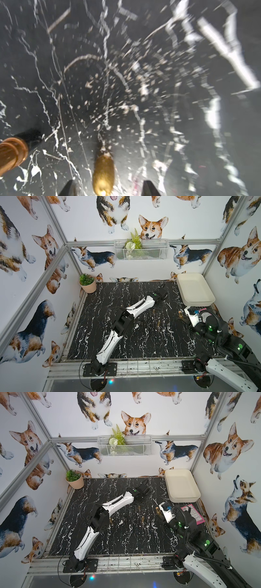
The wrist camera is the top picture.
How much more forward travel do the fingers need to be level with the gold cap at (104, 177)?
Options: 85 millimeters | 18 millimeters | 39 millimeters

18 millimeters

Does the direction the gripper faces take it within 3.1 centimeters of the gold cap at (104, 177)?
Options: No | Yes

Yes

